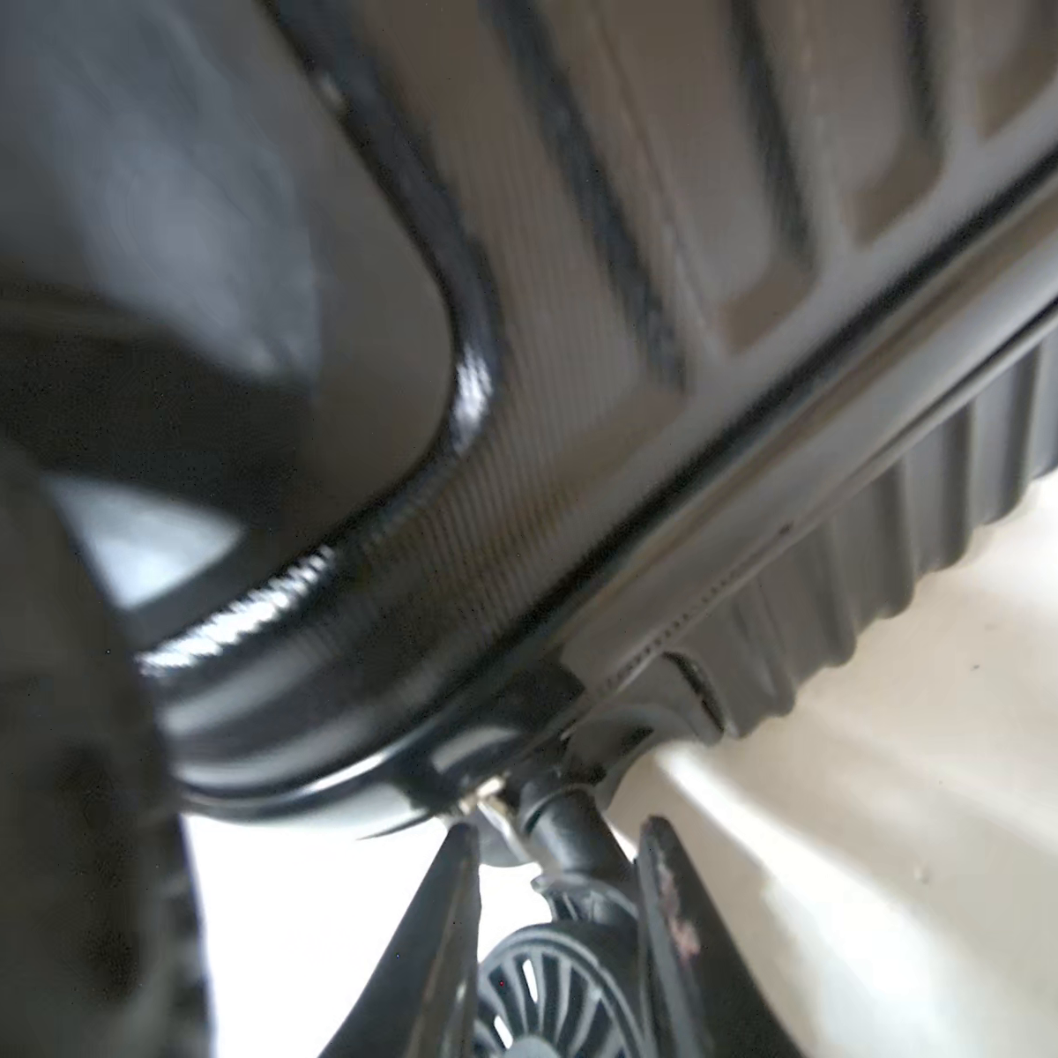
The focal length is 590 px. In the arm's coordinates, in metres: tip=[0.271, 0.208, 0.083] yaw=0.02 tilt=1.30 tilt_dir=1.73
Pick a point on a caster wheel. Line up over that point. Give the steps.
Caster wheel: pixel (560, 982)
Where the gripper would land: (599, 908)
Gap right in the image ~ -0.007 m
Gap up in the image ~ -0.011 m
Image right, in the arm's axes = (cos(yaw), sin(yaw)) = (cos(0.02), sin(0.02)) = (1.000, 0.020)
Image up, in the arm's axes = (-sin(yaw), cos(yaw)) = (-0.020, 1.000)
Move = gap right * image right + gap up * image up = -0.007 * (1.000, 0.020) + (-0.011) * (-0.020, 1.000) = (-0.007, -0.011) m
Target = tip + move = (0.271, 0.208) + (-0.007, -0.011) = (0.264, 0.197) m
Length of the move = sqrt((-0.007)**2 + (-0.011)**2) = 0.013 m
Lined up before the move (within 0.02 m)? 0.013 < 0.02, so yes
